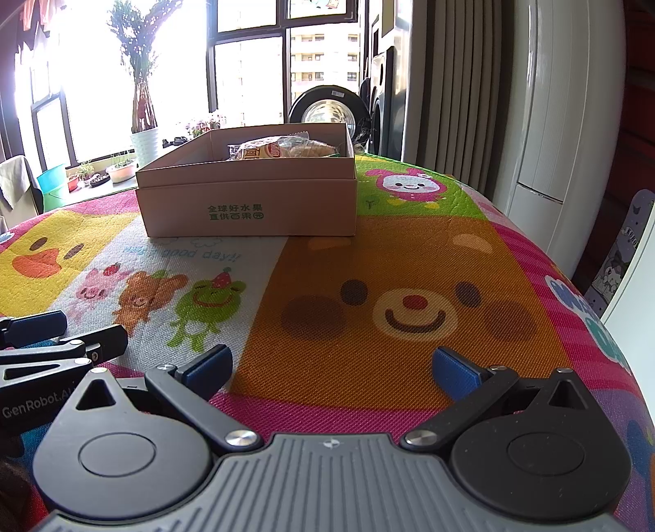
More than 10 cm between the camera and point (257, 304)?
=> yes
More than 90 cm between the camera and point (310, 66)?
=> yes
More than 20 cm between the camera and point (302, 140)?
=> yes
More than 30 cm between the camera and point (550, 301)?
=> no
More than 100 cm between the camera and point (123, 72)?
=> yes
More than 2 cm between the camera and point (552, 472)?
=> yes
